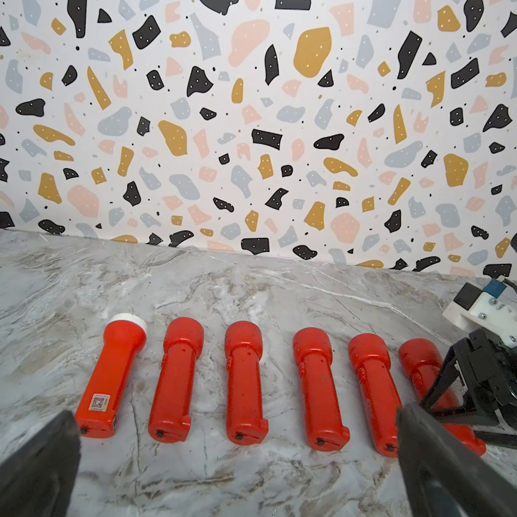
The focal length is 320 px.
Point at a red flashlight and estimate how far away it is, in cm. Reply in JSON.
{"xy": [126, 330], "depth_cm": 35.0}
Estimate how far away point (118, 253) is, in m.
0.560
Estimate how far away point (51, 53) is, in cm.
49.0
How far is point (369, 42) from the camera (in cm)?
49.3
